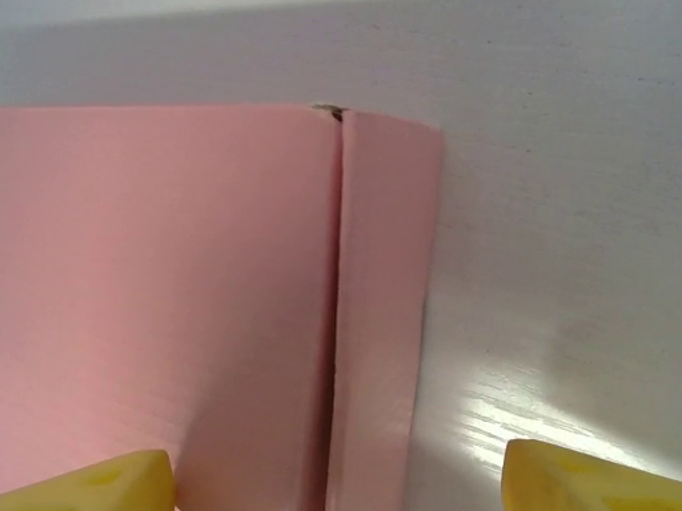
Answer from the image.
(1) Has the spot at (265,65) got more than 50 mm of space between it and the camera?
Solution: yep
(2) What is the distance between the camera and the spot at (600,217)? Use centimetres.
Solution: 9.5 cm
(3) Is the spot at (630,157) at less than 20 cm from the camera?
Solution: yep
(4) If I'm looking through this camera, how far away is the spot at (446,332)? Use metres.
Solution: 0.112 m
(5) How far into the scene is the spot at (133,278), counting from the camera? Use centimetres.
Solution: 9.5 cm
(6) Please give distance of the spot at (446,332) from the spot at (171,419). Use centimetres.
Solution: 5.9 cm
